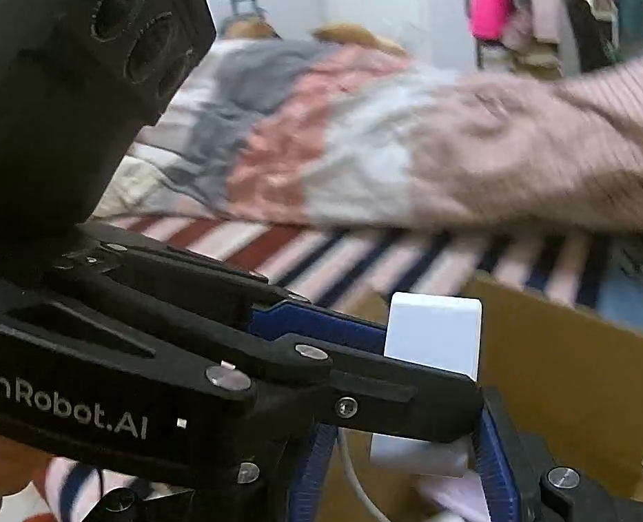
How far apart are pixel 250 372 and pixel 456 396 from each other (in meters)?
0.052

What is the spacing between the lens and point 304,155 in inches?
25.05

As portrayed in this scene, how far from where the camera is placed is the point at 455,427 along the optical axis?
0.313ft

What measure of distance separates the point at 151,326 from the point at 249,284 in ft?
0.197

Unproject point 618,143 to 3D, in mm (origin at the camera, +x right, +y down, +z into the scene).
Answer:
(315, -136, 367)

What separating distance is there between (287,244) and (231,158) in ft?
0.700

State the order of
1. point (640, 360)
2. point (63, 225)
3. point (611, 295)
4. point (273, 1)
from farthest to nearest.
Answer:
point (273, 1), point (611, 295), point (640, 360), point (63, 225)

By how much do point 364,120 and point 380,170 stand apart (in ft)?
0.318

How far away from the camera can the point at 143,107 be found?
3.87 inches

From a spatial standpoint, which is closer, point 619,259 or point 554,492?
point 554,492

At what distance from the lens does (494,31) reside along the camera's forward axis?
2155 millimetres

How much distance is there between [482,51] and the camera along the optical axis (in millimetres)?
2350

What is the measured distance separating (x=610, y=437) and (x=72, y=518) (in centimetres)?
43.1

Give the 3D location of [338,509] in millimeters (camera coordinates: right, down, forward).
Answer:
(4, 134, 202)

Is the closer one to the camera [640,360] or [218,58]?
[640,360]

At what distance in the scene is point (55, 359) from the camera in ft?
0.150

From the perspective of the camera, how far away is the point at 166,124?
813 millimetres

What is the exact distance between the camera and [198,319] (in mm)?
82

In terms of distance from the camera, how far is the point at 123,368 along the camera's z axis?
5.1cm

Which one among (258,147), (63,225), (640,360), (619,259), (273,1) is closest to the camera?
(63,225)

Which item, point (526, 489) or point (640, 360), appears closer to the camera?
point (526, 489)

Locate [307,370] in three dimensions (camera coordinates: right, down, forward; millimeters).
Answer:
(-3, 20, 76)

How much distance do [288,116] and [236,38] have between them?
372 mm
